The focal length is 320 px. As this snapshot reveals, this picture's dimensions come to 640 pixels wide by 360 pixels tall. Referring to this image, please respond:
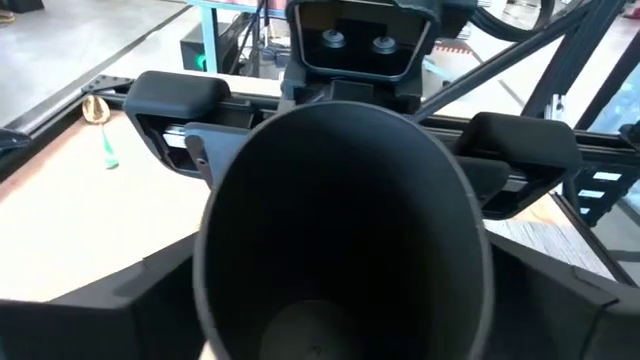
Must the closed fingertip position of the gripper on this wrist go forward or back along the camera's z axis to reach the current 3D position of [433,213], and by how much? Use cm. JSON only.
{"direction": "back", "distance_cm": 1.8}

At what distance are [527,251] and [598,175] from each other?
0.678 m

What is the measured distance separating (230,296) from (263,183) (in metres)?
0.033

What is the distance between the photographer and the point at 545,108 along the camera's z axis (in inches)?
20.25

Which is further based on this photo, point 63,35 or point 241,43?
point 63,35

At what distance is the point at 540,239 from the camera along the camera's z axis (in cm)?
40.9

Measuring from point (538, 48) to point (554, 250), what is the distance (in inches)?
11.04

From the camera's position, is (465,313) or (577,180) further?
(577,180)

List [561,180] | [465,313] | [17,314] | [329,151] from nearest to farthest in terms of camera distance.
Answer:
[17,314], [465,313], [329,151], [561,180]

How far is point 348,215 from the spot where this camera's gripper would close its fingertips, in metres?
0.018

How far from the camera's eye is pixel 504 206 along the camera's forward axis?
5.86 inches

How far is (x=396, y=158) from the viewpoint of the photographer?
3.75 inches

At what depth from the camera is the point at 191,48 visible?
180.5 centimetres

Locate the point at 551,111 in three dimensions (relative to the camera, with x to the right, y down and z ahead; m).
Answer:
(0.360, -0.112, 0.504)

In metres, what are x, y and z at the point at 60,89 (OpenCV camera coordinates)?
(-1.798, -0.642, 2.200)

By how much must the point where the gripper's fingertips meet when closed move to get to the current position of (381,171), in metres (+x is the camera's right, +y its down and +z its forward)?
(0.009, -0.023, -0.006)

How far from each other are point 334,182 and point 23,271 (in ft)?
1.147

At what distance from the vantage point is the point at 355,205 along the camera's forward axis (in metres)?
0.121

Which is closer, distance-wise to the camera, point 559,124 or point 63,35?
point 559,124

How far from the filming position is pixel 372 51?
129mm

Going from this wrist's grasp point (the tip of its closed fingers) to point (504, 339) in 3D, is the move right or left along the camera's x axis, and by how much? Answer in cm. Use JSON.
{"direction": "right", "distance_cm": 3.7}

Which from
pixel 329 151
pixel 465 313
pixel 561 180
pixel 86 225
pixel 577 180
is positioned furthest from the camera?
pixel 577 180

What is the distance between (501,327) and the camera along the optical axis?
0.083 meters

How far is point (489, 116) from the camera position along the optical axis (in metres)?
0.124

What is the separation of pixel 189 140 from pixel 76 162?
0.396 metres

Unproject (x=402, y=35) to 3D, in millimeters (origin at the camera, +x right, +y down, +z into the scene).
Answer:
(30, -55, 121)

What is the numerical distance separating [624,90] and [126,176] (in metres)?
2.413
